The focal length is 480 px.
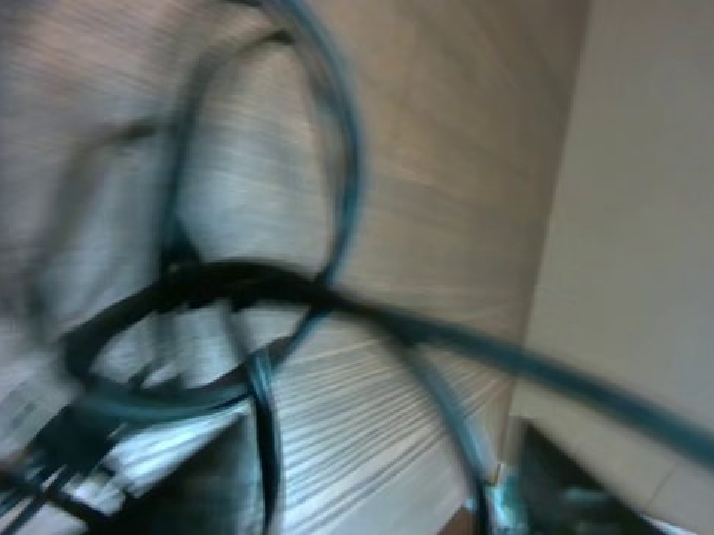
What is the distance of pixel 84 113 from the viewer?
167 millimetres

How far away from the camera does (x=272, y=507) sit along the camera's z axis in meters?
0.29

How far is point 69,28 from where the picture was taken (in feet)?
0.52

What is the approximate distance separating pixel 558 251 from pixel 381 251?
18.04 inches

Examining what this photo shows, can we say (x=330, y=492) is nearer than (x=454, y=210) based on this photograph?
Yes

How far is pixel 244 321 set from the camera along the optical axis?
245mm

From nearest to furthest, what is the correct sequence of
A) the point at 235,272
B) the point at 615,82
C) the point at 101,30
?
the point at 101,30
the point at 235,272
the point at 615,82

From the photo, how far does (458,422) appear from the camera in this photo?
1.796ft

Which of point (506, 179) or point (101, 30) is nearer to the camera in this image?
point (101, 30)

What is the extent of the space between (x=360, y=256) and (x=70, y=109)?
18.6cm

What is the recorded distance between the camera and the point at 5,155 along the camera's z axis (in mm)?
152

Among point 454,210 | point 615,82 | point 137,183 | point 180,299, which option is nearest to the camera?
point 137,183

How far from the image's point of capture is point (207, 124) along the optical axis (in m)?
0.21

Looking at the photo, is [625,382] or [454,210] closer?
[454,210]

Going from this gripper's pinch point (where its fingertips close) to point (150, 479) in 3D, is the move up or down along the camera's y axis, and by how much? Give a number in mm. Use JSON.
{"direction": "down", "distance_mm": 60}

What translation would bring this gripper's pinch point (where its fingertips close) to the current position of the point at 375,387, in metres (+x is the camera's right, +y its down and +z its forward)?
(0.009, 0.058, 0.274)

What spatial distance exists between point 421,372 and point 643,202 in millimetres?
428

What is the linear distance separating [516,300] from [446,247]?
0.882 feet

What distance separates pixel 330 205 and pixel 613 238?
20.84 inches

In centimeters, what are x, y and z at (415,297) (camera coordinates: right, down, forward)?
(4.9, 2.5, 39.3)

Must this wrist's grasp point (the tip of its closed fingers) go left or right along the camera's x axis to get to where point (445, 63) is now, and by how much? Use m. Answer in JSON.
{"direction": "right", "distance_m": 0.060}

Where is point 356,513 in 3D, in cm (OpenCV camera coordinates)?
(0.0, 19.7, 38.4)

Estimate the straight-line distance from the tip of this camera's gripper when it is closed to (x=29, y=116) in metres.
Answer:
0.15

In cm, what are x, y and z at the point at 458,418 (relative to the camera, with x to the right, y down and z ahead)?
(11.7, 17.3, 54.5)

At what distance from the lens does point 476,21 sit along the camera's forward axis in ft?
1.26

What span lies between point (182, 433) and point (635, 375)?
0.64 m

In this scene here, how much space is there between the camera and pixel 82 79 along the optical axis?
0.539 ft
